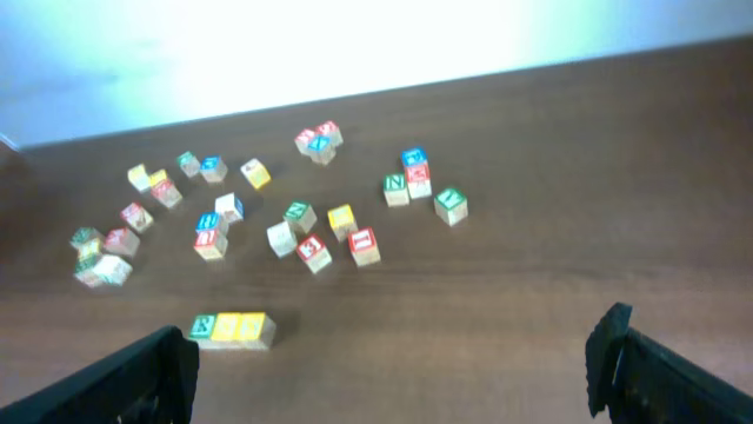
The yellow-faced cube located at [341, 217] lies to the gripper's left.
From the viewpoint of this photo, the yellow-faced cube located at [341, 217] is 0.50 metres away.
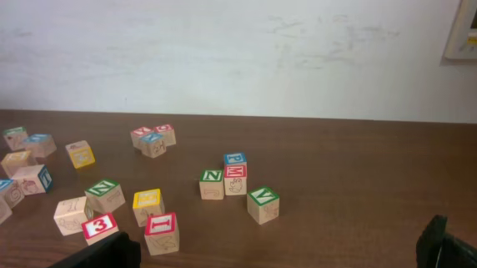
The yellow-faced cube located at [148, 207] lies to the gripper's left.
From the viewpoint of this photo, the yellow-faced cube located at [148, 207] is 0.32 metres away.
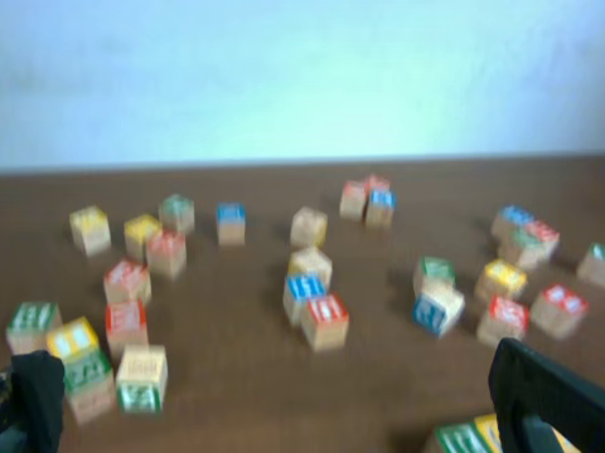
The yellow-faced cube located at [88, 219] lies to the gripper's left.
From the viewpoint of this photo, the yellow-faced cube located at [88, 219] is 0.44 metres away.
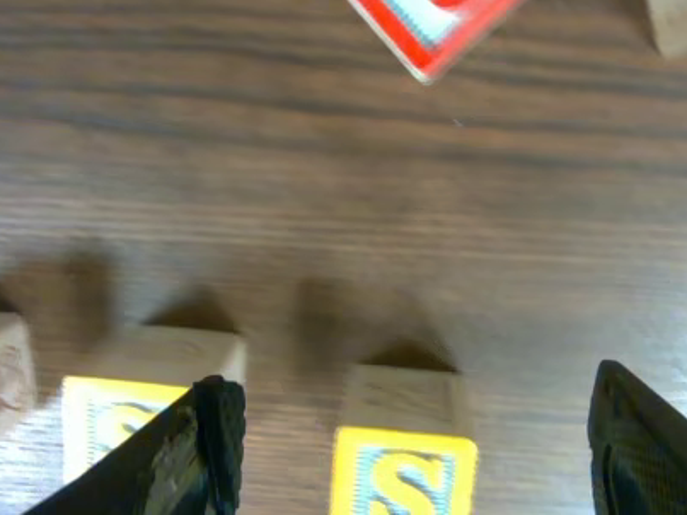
From the viewpoint of this photo, the yellow-faced cube located at [406, 447] is 0.12 metres away.
